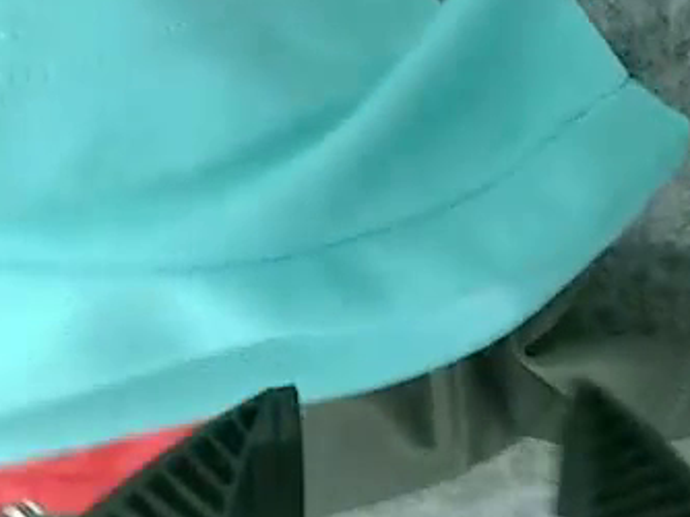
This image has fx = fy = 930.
What's the depth of the dark grey shirt seen at <626, 367> in this frame in meters? Round it. 0.21
whether the red shirt seen at <50, 482> is farther from the viewer than the teal shirt seen at <153, 154> Yep
Depth reading at point <124, 110> in meters? Round it. 0.15
Along the viewing direction, how far away is point <193, 230> in meters? Round it. 0.16
